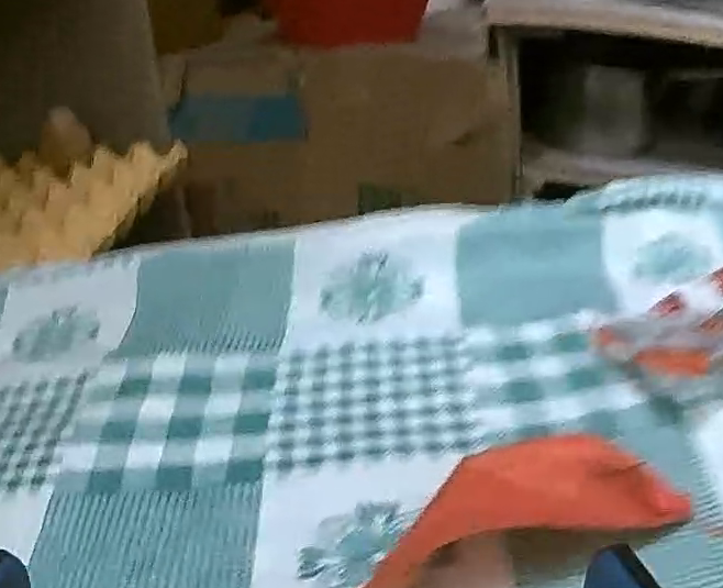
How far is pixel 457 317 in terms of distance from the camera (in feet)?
1.007

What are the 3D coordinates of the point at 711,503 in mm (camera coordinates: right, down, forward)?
(122, 68, 203)

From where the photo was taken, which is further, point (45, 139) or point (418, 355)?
point (45, 139)

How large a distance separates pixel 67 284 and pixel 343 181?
0.386 metres

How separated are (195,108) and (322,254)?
0.423m

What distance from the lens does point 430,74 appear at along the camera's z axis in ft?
2.036

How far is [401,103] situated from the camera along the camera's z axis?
63.9 cm

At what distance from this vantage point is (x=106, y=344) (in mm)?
304

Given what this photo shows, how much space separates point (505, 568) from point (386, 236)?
0.196 meters

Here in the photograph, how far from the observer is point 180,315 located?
1.044 ft

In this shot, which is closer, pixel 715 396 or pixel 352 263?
pixel 715 396

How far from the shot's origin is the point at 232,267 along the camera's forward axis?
1.127 feet

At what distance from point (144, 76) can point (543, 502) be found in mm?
613

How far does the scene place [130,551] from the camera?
0.203 m

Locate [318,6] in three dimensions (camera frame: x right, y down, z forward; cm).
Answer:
(-4.1, -30.7, 67.5)

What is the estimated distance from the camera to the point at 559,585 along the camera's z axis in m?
0.184

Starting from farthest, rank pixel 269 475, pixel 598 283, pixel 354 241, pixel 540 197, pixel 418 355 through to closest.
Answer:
pixel 540 197 > pixel 354 241 > pixel 598 283 > pixel 418 355 > pixel 269 475

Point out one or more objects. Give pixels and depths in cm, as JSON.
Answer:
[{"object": "green-and-white checked tablecloth", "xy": [193, 501], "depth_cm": 22.2}, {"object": "orange crumpled wrapper", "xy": [507, 507], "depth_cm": 18.2}]
